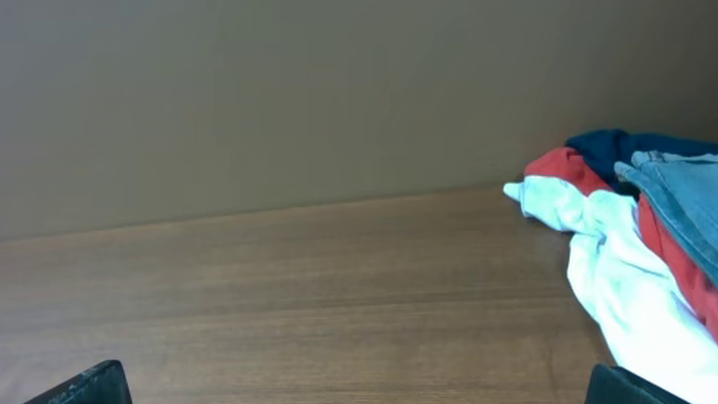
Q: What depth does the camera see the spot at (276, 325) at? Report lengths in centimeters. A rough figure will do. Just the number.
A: 43
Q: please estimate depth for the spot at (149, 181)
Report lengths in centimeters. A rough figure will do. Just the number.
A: 67
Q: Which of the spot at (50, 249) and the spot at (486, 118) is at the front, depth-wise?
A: spot at (486, 118)
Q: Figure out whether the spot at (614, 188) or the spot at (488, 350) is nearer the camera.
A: spot at (488, 350)
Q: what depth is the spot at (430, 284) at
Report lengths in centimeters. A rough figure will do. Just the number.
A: 44
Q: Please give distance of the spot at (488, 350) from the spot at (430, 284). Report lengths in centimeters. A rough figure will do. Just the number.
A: 10
